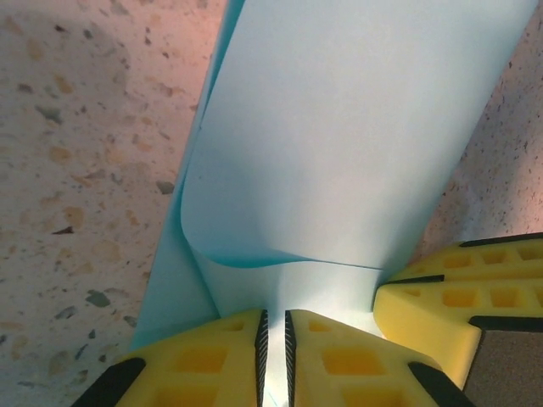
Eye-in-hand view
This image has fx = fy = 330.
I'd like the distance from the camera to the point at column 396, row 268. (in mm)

around 126 millimeters

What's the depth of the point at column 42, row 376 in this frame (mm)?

around 65 millimeters

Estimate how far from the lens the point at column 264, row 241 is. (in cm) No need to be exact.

around 9 centimeters

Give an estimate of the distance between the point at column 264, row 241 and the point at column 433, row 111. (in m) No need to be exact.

around 0.07 meters

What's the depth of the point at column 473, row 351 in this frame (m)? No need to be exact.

around 0.09 meters

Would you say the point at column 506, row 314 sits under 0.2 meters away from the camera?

yes

